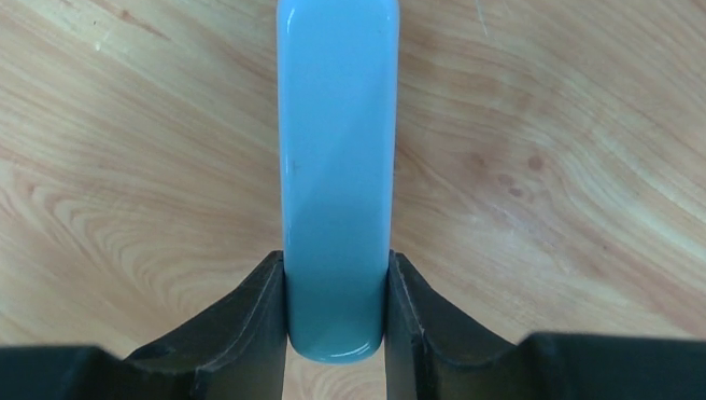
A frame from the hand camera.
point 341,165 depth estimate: 0.12 m
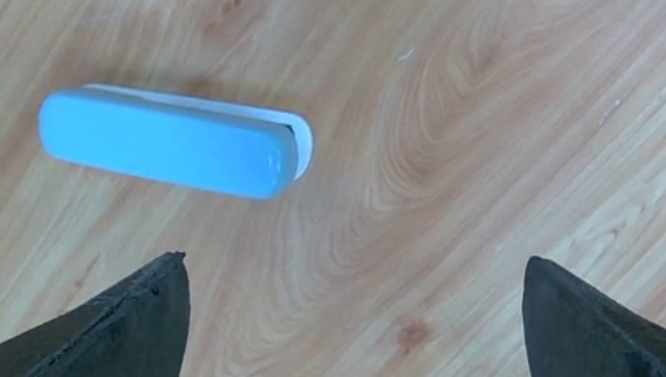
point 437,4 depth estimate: 0.29 m
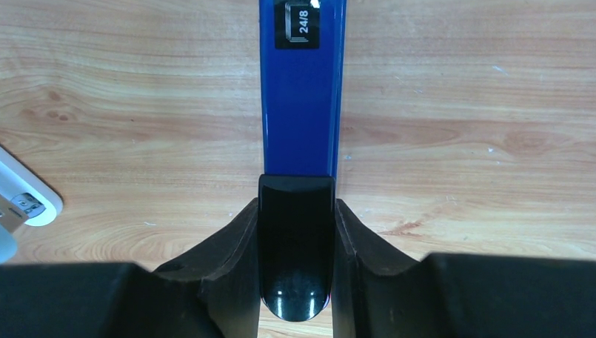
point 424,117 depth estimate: 0.15 m
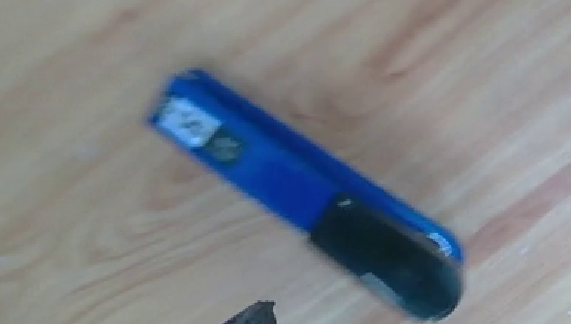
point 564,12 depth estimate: 0.28 m
